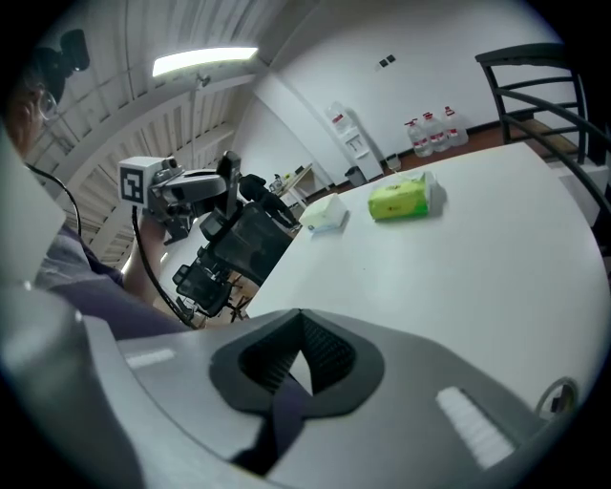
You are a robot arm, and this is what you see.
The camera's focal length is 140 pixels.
| pixel (243, 163)/pixel (361, 168) farther from lens | pixel (243, 163) |
| pixel (230, 311) z distance from camera | 2.52 meters |
| pixel (264, 234) camera distance | 1.07 meters |
| pixel (395, 161) depth from viewpoint | 1.74 meters |
| pixel (409, 124) range from camera | 1.41 meters |
| Euclidean pixel (395, 161)–pixel (230, 311) | 3.87 meters |
| pixel (250, 232) distance from viewpoint | 1.04 meters |
